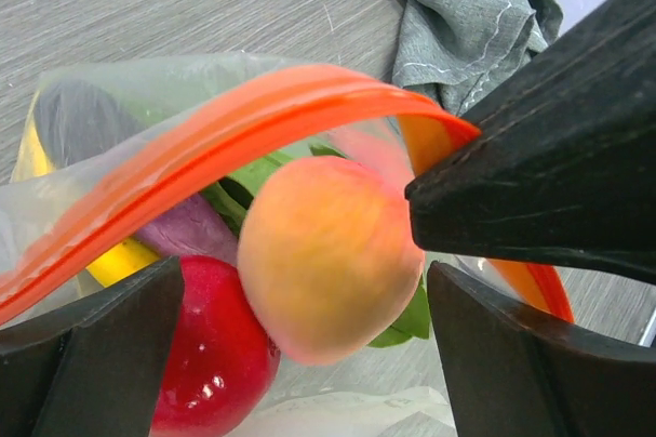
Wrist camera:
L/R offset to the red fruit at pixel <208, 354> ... 0.03 metres to the left
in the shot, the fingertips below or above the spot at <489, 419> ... above
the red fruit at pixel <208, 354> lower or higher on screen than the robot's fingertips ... lower
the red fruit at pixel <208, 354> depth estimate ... 0.15 metres
